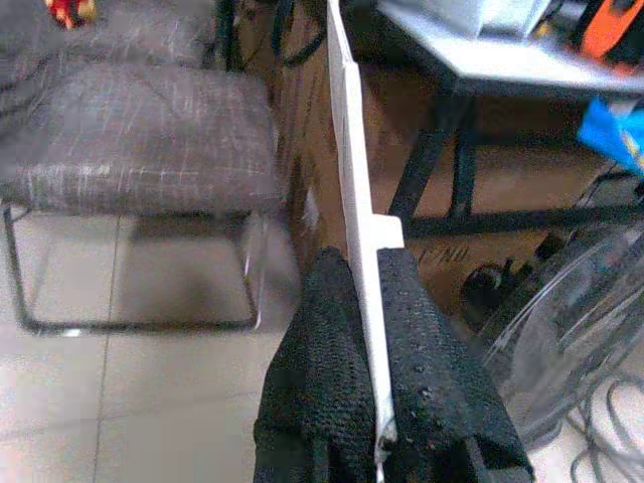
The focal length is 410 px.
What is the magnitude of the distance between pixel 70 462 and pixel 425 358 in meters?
0.861

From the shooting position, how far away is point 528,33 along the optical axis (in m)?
0.427

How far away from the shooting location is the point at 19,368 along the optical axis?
770mm

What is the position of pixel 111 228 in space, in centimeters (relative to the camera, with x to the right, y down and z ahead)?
(-55.0, -3.4, 102.4)

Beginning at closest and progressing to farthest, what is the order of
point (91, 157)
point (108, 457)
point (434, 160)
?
point (434, 160) < point (91, 157) < point (108, 457)

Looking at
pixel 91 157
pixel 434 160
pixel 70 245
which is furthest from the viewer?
pixel 70 245

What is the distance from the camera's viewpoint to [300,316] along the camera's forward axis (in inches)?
2.83

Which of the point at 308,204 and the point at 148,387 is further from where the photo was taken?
the point at 308,204

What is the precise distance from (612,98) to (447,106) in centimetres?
15.7

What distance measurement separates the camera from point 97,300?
2.923ft

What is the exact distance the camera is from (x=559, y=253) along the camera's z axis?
537 mm

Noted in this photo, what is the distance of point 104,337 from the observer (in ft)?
2.758

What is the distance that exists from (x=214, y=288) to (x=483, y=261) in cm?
61.7

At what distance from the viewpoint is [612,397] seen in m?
0.986

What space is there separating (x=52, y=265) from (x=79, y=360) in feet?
0.846

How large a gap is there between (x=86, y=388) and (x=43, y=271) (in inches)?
12.23

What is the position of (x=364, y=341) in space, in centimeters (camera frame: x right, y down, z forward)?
(0.6, 1.6, 6.4)

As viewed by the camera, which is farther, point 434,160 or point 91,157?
point 91,157

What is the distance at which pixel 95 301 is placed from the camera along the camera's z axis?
0.888 meters

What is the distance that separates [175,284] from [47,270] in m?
0.282

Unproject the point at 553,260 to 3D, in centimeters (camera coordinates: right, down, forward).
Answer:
(29.9, 2.4, 53.2)

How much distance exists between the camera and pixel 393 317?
6.6 centimetres

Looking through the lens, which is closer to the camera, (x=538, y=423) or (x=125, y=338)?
(x=538, y=423)
